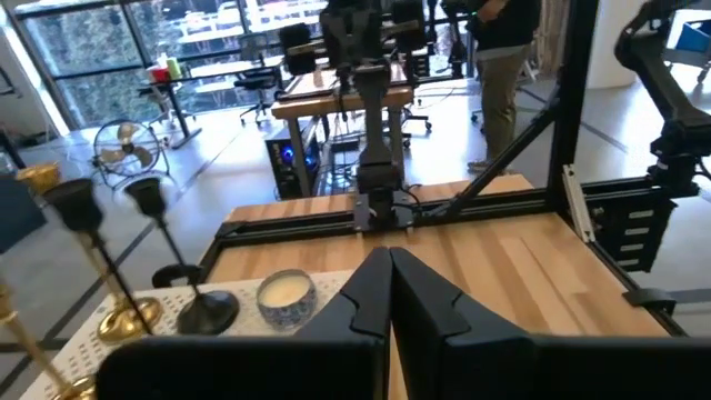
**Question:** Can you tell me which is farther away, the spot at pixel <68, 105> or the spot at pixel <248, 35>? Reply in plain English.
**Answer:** The spot at pixel <68, 105> lies farther out.

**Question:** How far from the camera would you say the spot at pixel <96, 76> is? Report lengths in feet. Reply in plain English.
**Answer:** That's 15.8 feet.

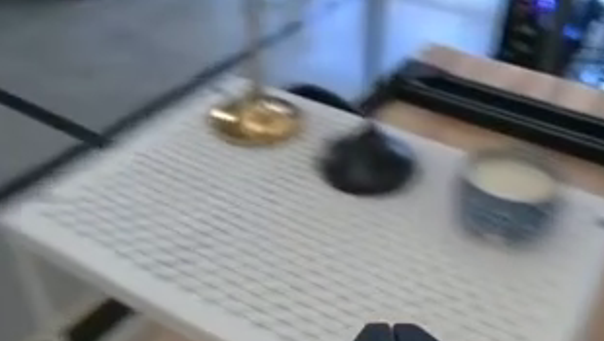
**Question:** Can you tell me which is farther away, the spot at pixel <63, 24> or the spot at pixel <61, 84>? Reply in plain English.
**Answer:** The spot at pixel <63, 24> lies farther out.

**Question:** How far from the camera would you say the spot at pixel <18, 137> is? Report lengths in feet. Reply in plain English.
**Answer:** That's 7.8 feet.

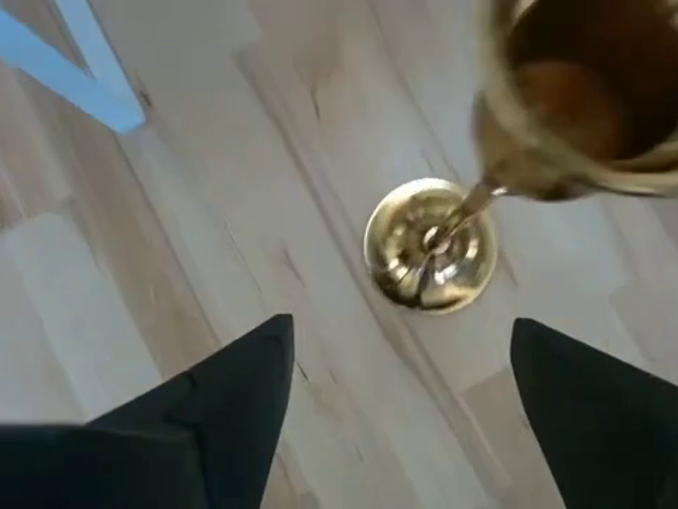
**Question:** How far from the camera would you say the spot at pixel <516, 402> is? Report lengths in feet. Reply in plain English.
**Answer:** That's 0.7 feet.

